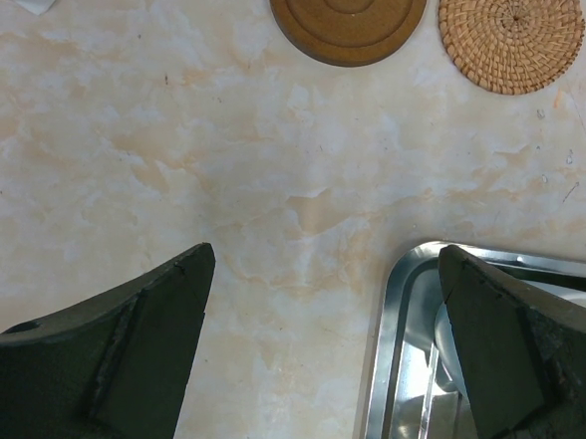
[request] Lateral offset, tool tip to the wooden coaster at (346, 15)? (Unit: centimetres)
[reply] Right 1.2 centimetres.
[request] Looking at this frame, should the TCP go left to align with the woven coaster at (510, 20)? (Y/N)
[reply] N.
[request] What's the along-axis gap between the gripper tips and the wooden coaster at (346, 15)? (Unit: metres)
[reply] 0.187 metres.
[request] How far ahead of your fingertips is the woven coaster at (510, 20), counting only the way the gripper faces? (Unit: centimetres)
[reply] 19.7 centimetres.
